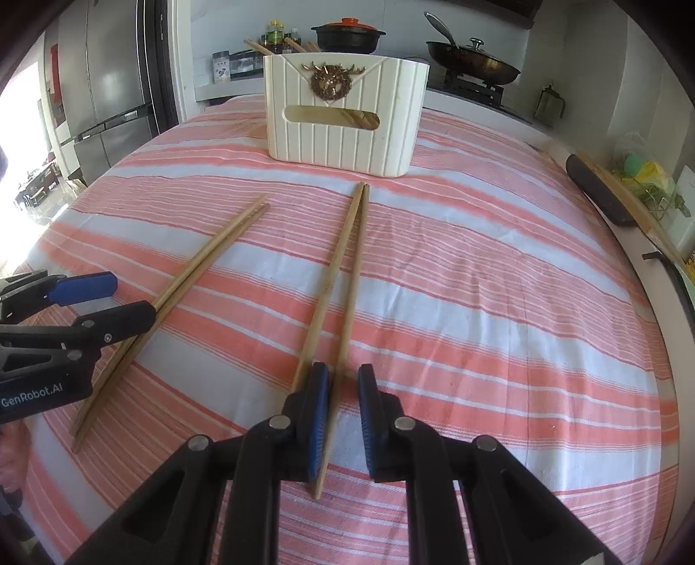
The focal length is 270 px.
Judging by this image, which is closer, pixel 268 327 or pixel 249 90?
pixel 268 327

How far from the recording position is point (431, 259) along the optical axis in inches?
7.05

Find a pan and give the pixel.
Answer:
(473, 65)

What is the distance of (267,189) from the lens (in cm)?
22.0

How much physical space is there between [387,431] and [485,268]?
0.155 metres

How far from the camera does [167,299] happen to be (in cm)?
14.6

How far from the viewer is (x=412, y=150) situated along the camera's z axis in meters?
0.237

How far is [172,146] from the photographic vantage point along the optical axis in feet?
1.029

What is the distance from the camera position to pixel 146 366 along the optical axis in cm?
11.8

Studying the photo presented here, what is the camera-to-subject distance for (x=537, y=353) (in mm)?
137

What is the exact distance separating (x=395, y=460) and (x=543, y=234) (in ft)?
0.894

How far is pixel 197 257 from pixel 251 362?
93 mm

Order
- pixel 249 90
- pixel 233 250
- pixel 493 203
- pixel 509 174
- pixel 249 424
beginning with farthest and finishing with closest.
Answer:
pixel 249 90 > pixel 509 174 > pixel 493 203 > pixel 233 250 > pixel 249 424

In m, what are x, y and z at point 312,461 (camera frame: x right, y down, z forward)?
(-0.008, 0.045, 0.064)

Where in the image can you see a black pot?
(347, 37)

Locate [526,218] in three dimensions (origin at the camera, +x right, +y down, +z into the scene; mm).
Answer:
(199, -89, 231)

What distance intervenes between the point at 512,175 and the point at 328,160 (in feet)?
0.867

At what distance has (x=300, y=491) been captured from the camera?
0.301 feet

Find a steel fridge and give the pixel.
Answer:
[104,87]

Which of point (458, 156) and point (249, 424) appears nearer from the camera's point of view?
point (249, 424)

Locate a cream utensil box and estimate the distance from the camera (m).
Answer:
[342,108], 0.202 m
